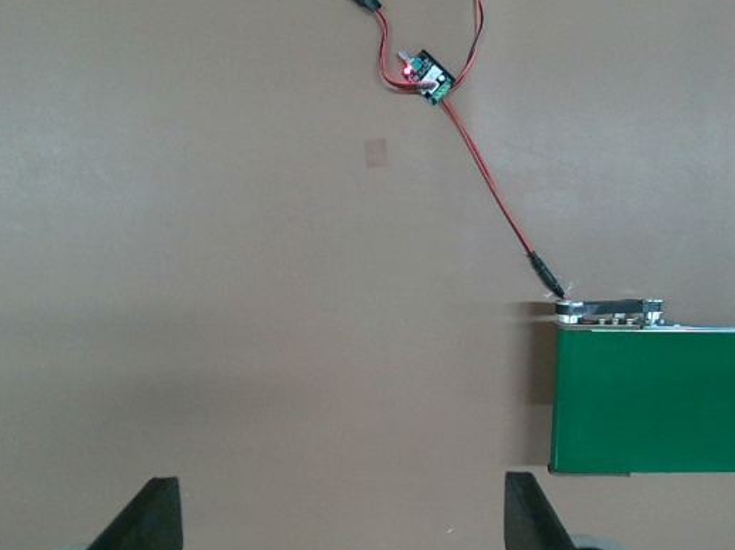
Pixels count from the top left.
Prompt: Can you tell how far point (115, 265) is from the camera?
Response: approx. 59.9 centimetres

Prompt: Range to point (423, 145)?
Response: approx. 59.0 centimetres

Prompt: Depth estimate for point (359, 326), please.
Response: approx. 60.8 centimetres

